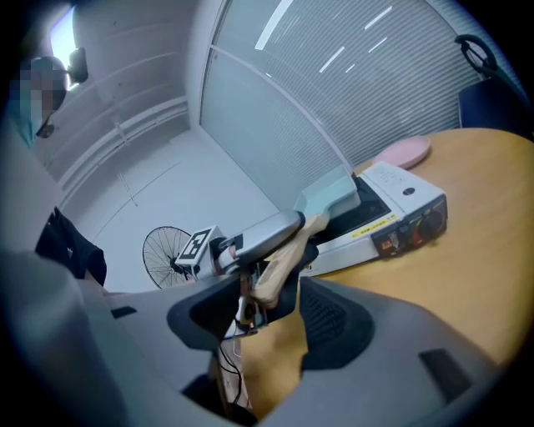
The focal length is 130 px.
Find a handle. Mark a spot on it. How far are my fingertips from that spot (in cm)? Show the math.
Where the fingertips would meet: pixel (259, 272), depth ≈ 10.7 cm
Handle: pixel (265, 293), depth ≈ 9.5 cm
Forward = object depth - fingertip depth = 9.5 - 10.7 = -1.2 cm
Right of the fingertips ≈ 0.5 cm
Down from the fingertips ≈ 1.4 cm
Distance = √(forward² + right² + down²) = √((-1.2)² + 0.5² + 1.4²) = 1.9 cm
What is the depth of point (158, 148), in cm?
138.9
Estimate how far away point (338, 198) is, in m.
0.199
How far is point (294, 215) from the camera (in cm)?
11.8
